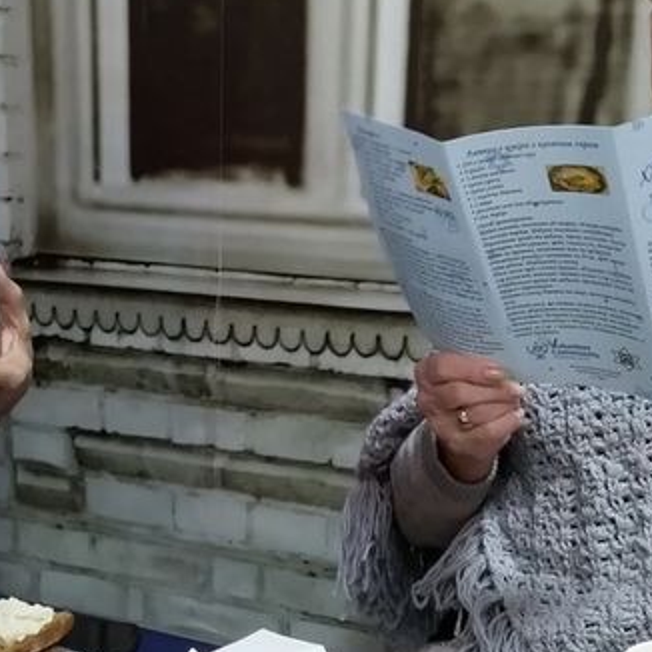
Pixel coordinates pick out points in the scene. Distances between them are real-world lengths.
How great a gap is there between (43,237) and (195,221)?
0.31 metres

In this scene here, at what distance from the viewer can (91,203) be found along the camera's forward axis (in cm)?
210

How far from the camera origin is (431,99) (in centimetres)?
186

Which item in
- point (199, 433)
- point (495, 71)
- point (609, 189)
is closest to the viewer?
point (609, 189)

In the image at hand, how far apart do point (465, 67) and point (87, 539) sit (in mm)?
1154

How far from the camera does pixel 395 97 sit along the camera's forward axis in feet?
6.18

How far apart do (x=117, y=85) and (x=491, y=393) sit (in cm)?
106

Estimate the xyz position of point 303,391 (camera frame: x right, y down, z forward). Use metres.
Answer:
(-0.04, 0.11, 2.05)

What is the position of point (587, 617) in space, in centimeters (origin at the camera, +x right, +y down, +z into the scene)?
(29, 32, 133)

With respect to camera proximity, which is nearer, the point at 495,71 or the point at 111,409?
the point at 495,71

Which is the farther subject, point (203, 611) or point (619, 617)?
point (203, 611)

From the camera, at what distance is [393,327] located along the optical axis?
6.43ft

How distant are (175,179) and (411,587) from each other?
0.87 metres

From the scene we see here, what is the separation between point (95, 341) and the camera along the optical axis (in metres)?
2.15

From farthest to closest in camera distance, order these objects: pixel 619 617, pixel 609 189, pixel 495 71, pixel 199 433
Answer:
pixel 199 433 > pixel 495 71 > pixel 619 617 > pixel 609 189

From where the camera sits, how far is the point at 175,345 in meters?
2.10

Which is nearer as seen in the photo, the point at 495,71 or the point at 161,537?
the point at 495,71

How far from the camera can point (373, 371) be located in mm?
1990

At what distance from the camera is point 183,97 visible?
2002mm

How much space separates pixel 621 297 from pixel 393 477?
513mm

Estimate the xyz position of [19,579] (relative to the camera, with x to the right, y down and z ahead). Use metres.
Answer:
(-0.61, 0.51, 2.35)

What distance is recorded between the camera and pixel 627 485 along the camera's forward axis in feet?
4.35

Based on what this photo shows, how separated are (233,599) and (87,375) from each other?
498 mm
